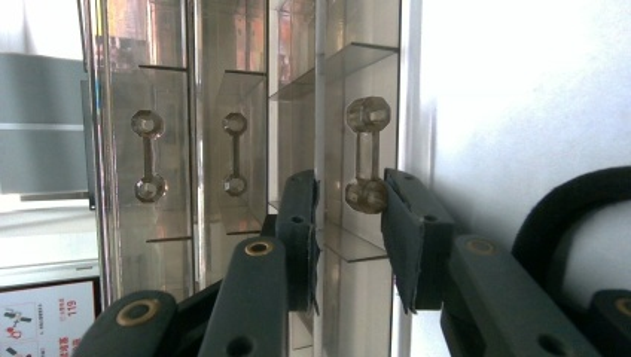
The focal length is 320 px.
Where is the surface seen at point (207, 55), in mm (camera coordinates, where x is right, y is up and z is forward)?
(-45, 51, 133)

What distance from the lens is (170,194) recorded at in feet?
0.440

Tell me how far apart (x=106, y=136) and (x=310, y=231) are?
0.327ft

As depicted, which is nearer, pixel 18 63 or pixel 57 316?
pixel 57 316

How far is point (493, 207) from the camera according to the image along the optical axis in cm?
8.2

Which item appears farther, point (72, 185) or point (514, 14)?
point (72, 185)

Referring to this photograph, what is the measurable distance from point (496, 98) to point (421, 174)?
1.34 inches

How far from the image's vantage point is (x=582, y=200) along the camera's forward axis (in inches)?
2.41

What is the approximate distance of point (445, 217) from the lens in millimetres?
68

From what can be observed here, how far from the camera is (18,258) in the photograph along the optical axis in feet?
3.790

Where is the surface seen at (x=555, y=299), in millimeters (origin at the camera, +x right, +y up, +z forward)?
(49, -25, 65)

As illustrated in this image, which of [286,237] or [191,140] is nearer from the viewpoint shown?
[286,237]

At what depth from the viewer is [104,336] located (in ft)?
0.158

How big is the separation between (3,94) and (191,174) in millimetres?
1884

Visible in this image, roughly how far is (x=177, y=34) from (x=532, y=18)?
121 mm

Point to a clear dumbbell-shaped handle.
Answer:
[368,156]

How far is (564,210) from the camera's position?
0.204 ft

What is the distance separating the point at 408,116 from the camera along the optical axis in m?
0.110
